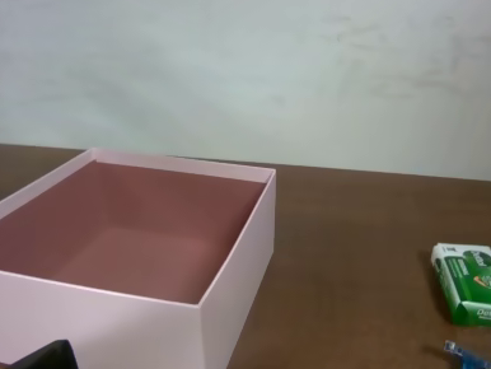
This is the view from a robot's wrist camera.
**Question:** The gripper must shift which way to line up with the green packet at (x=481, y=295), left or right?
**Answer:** right

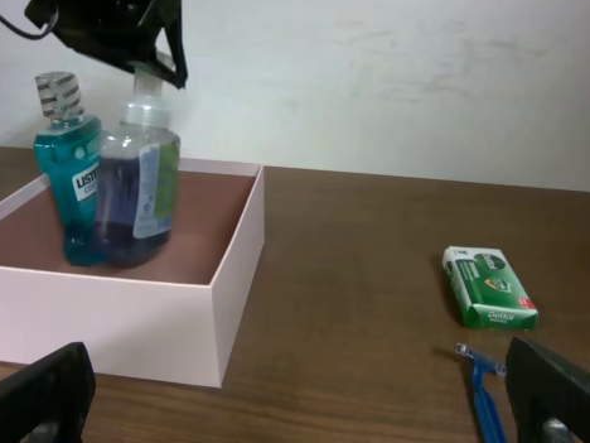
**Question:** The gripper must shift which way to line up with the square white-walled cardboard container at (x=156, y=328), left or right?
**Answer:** left

